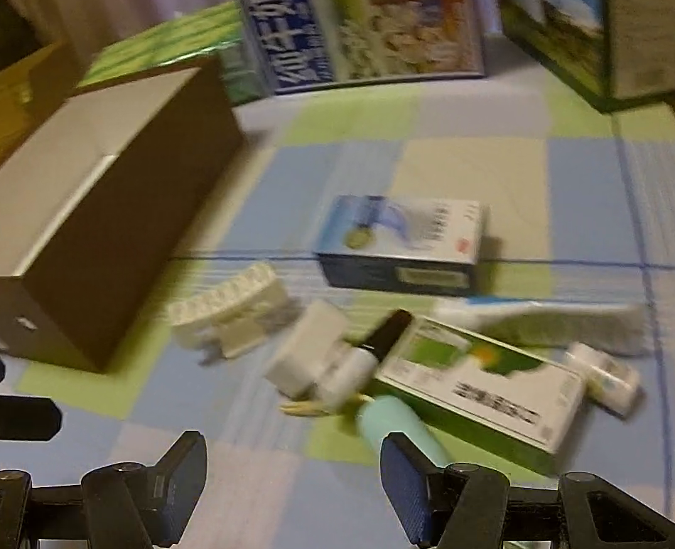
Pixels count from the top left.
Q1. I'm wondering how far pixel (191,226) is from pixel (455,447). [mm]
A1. It's about 353mm.

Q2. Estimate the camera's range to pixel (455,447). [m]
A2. 0.299m or so.

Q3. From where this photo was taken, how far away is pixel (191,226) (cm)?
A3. That's 52.9cm.

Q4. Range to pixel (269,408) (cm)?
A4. Somewhere near 35.2cm.

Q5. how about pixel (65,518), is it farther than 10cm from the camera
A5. no

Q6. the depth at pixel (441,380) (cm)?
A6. Somewhere near 30.1cm.

